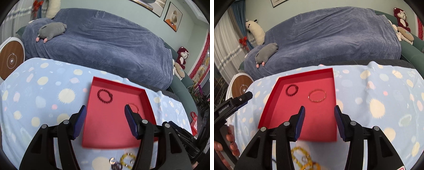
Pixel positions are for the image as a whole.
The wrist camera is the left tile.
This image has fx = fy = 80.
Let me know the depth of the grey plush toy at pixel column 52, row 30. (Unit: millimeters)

about 641 millimeters

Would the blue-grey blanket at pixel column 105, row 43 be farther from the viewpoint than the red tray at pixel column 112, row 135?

yes

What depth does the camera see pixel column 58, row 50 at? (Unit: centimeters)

about 67.9 centimeters

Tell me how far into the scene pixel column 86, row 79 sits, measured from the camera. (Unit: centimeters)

about 35.0 centimeters

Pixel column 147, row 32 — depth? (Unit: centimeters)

about 110.2 centimeters

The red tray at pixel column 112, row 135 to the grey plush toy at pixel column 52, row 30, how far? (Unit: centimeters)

about 111.8 centimeters

